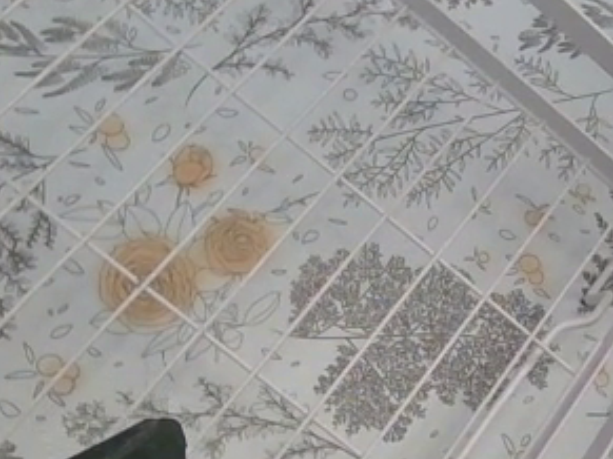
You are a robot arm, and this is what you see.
Tell me how far into the scene the spot at pixel [304, 15] sits, measured from the camera. Give it in m.
=> Depth: 0.414 m.
Calculate the distance from the spot at pixel [180, 17] to the spot at pixel [555, 51]. Give it in m.
=> 0.189 m or so.
is the spot at pixel [180, 17] more distant from the lens than the spot at pixel [188, 434]
=> Yep
How much distance separates the camera from the spot at pixel [451, 112]? Give it in m.
=> Roughly 0.414 m from the viewpoint.
I'd like the distance from the camera to the spot at pixel [508, 312]. Give it in m.
=> Maybe 0.388 m.
Find the distance between the spot at pixel [508, 312] and the spot at pixel [451, 112]. Give it in m.
=> I'd say 0.103 m.
